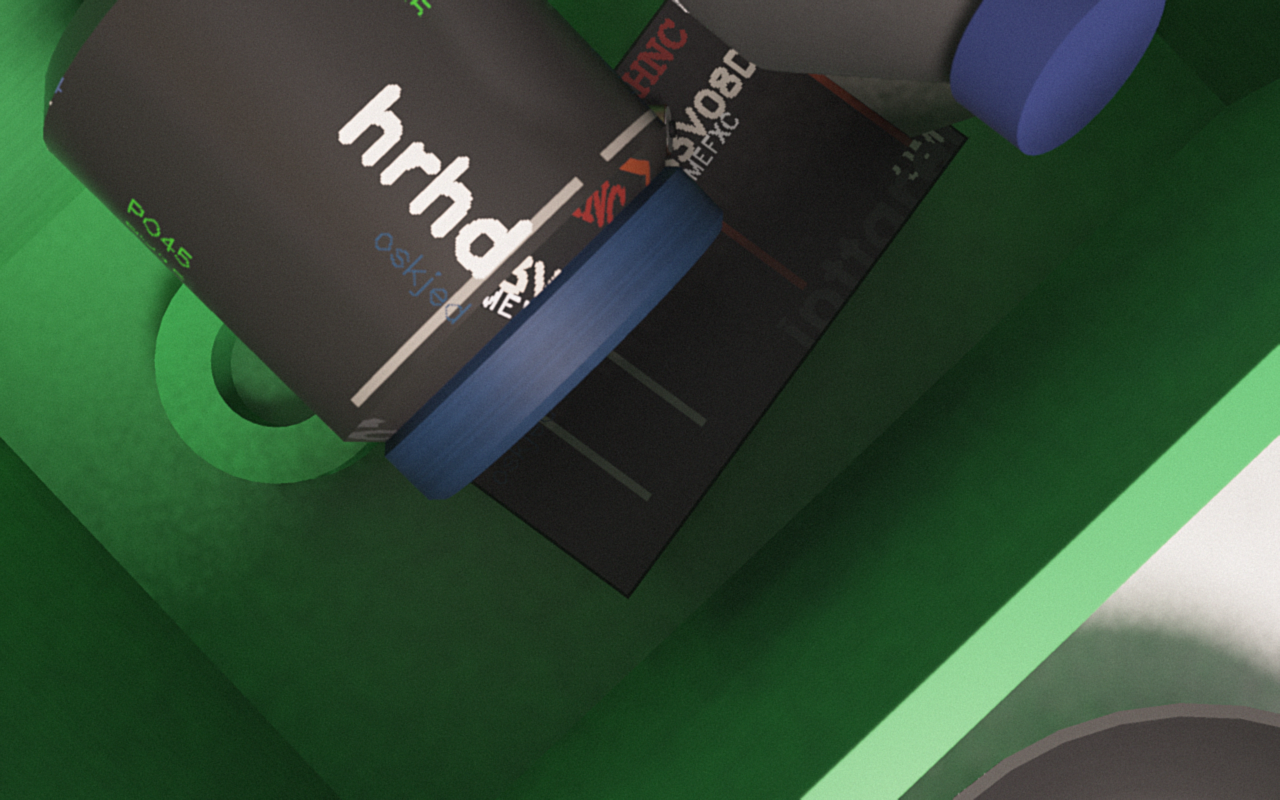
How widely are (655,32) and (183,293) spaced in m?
0.136

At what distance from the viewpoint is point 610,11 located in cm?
40.3

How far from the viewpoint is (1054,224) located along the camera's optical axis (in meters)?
0.403

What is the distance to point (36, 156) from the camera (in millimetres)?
365

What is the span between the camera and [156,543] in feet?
1.318

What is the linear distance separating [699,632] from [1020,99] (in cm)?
17.8

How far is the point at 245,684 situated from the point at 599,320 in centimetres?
19.5

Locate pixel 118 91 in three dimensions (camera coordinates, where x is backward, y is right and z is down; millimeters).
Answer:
(-248, -82, -48)

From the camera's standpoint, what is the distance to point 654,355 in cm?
32.9

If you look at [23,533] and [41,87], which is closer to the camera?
[41,87]

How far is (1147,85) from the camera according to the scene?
40.3 cm

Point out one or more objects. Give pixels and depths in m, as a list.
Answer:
- jar (386, 200): 0.246 m

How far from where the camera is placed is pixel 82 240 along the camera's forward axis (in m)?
0.403

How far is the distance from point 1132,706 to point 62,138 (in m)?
0.290

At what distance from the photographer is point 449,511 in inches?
15.82

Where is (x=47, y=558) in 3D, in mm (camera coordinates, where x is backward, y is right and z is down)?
(-364, -137, 37)

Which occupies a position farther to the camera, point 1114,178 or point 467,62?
point 1114,178

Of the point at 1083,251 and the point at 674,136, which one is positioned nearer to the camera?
the point at 674,136
